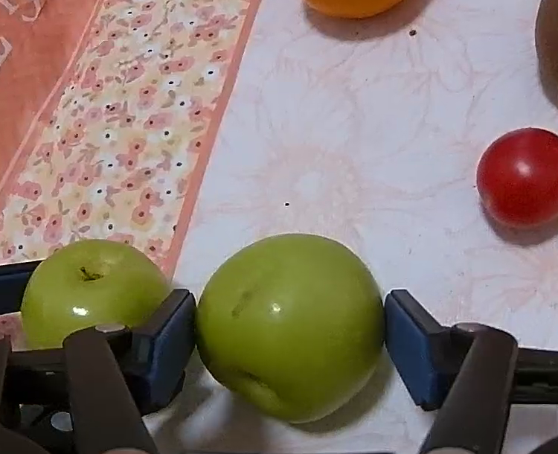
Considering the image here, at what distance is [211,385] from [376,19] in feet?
0.539

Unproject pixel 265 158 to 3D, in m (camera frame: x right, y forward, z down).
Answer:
(-0.005, 0.218, -0.027)

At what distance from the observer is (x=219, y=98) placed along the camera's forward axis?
24.0 cm

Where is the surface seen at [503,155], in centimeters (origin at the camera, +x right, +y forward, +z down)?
(6.9, 16.0, -2.1)

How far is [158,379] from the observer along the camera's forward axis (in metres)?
0.104

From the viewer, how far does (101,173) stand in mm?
243

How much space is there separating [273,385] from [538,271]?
0.312 ft

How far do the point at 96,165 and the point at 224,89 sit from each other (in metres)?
0.069

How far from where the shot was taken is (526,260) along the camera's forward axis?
167mm

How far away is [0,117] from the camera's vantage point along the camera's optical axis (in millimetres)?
265

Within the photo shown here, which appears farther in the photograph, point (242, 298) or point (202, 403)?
point (202, 403)

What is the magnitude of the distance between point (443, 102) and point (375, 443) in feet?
0.411

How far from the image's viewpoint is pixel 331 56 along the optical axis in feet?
0.745

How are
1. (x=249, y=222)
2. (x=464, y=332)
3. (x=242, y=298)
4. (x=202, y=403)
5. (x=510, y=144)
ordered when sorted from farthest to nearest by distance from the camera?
(x=249, y=222) > (x=202, y=403) > (x=510, y=144) > (x=242, y=298) > (x=464, y=332)

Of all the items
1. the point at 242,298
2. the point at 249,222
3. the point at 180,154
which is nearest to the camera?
the point at 242,298

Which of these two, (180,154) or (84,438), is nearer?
(84,438)

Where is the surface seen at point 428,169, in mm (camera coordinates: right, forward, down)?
(53, 192, -20)

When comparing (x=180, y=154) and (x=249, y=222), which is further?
(x=180, y=154)

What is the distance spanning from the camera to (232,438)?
17.7 cm

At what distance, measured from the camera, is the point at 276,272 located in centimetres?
12.9

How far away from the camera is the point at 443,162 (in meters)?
0.191

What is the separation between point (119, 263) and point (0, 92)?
0.535ft

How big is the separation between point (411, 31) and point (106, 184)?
0.148 meters
